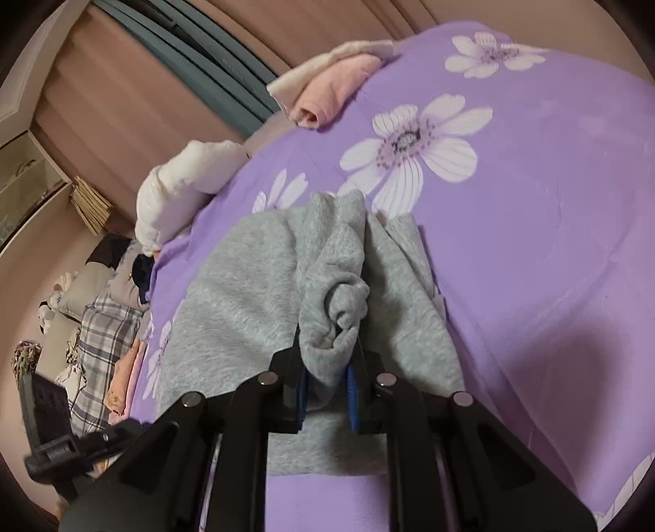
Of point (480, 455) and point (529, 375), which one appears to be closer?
point (480, 455)

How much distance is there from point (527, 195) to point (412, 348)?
0.438 ft

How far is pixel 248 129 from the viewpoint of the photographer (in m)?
1.122

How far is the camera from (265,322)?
0.498 feet

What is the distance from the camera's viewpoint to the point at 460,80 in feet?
0.929

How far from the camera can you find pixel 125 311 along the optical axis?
0.838 m

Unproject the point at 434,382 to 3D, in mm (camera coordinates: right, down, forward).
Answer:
(50, 54, 103)

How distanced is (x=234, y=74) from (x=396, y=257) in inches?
51.43

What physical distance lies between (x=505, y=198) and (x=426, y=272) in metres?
0.084

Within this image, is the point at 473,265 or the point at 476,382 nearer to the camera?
the point at 476,382

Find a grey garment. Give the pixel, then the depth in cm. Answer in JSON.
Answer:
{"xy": [245, 294], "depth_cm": 17.3}

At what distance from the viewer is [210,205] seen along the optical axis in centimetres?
58.4

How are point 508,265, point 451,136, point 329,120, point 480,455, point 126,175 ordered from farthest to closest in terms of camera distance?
point 126,175 > point 329,120 > point 451,136 > point 508,265 > point 480,455

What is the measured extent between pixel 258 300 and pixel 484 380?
14.7 cm

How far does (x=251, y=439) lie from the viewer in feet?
0.170

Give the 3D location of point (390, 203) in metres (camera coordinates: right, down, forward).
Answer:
(0.058, -0.061, 0.224)

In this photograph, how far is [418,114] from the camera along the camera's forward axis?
298mm

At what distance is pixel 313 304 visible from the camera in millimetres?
117

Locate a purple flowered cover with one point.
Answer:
(552, 205)
